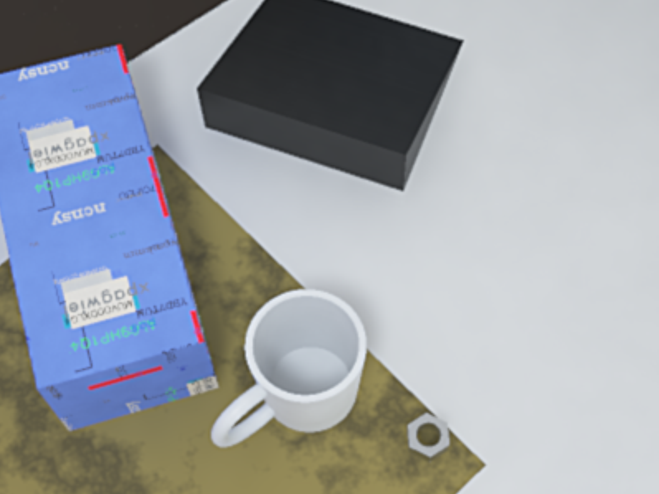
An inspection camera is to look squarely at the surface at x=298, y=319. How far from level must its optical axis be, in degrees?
4 deg
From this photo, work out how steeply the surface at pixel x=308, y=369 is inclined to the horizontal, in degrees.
0 deg
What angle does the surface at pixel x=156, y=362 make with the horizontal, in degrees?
88 deg
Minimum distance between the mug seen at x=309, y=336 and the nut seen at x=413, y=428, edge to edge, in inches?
1.5 inches
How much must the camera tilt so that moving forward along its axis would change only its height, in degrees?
26 deg
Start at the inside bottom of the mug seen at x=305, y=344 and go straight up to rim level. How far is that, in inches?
2.9 inches
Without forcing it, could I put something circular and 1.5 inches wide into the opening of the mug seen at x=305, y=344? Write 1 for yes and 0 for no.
1
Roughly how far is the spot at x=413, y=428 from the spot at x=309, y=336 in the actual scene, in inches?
3.6 inches
